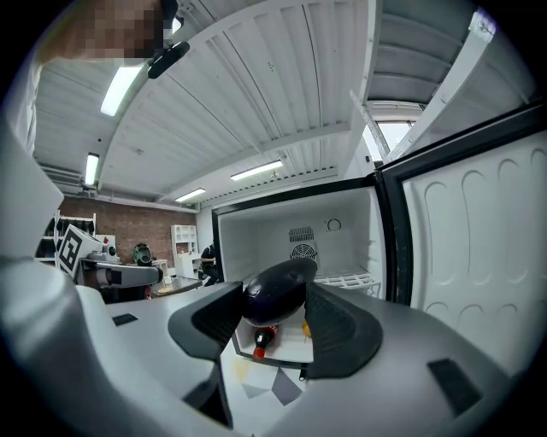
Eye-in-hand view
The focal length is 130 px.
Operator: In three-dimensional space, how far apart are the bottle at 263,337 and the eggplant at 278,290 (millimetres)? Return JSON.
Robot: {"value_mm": 348}
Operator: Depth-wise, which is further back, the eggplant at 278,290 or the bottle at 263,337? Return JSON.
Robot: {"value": "bottle"}
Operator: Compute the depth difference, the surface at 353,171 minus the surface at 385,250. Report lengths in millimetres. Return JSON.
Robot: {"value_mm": 3154}
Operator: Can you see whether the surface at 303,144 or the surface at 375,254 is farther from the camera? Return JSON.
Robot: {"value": "surface at 303,144"}
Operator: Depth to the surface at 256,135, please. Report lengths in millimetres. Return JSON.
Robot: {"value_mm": 2035}
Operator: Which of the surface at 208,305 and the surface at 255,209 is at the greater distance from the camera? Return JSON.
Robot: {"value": "surface at 255,209"}
